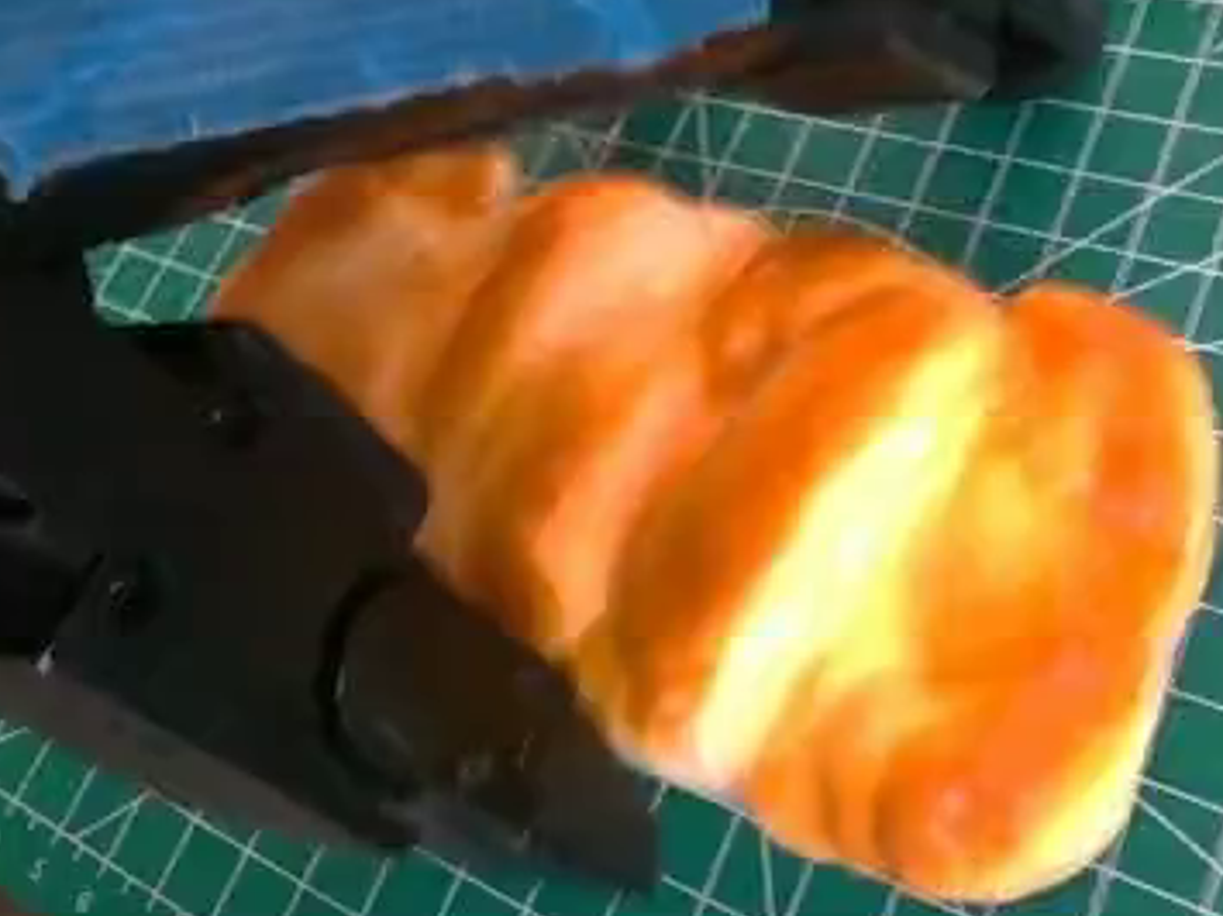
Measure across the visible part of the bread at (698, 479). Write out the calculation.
Actual size ~ 5.4 cm
Edges: (617, 742), (777, 229)
Apparent size = sqrt((777 - 617)**2 + (742 - 229)**2) = 537 px
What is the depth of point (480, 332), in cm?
13.3
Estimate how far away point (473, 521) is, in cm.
12.7
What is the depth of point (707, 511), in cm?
12.0
